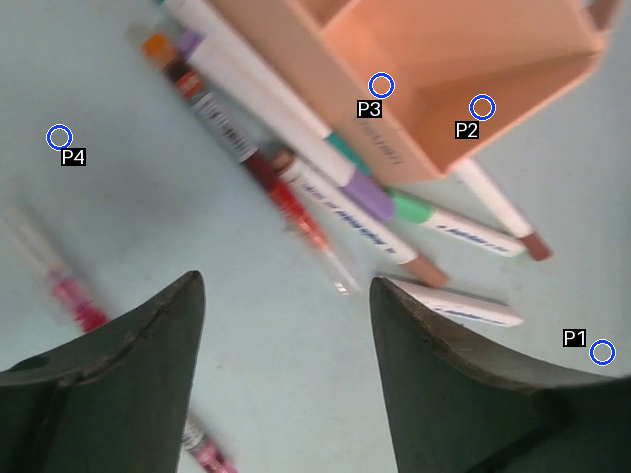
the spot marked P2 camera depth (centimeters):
20.5
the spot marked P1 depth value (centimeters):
36.8
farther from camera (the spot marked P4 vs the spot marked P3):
spot marked P3
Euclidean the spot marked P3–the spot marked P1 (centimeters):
30.7
